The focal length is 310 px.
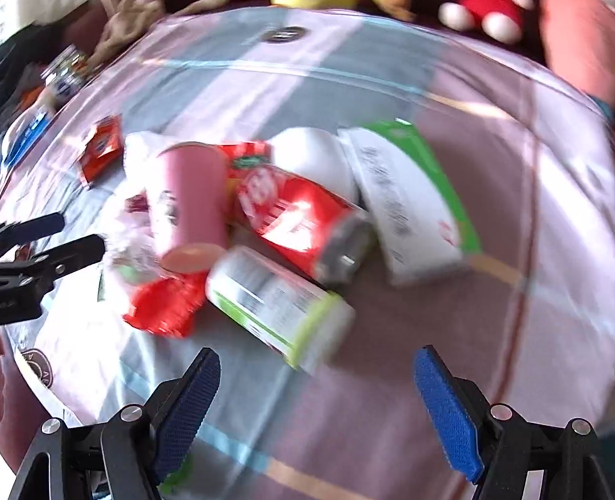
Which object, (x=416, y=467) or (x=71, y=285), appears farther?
(x=71, y=285)

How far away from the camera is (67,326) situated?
243 mm

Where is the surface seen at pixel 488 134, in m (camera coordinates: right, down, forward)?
(0.205, -0.137, 0.290)

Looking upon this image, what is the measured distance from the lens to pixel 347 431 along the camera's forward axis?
0.18m

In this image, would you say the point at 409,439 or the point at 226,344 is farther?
the point at 226,344

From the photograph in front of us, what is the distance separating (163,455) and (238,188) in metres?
0.18

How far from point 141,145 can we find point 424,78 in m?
0.35

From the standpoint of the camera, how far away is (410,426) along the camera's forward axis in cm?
17.9

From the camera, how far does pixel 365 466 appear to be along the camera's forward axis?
0.17 meters

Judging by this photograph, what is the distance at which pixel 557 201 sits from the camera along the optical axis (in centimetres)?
23.9

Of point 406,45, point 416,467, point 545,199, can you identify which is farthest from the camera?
point 406,45

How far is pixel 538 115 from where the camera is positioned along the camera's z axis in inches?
11.56

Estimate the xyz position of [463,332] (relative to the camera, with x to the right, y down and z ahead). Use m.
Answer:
(0.117, 0.061, 0.203)

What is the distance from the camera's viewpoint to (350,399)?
19.5 cm

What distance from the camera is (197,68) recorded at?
42.2 cm

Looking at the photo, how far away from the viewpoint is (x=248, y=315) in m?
0.18

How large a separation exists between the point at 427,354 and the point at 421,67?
40.7 cm

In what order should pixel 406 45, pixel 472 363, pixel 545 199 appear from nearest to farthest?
pixel 472 363 → pixel 545 199 → pixel 406 45

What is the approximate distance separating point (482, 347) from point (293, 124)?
0.29 meters

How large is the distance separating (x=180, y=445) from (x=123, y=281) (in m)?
0.19

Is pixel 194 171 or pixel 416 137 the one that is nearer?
pixel 194 171

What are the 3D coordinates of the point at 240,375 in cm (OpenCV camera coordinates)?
(-5.1, 9.2, 21.0)

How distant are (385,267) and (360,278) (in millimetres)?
22
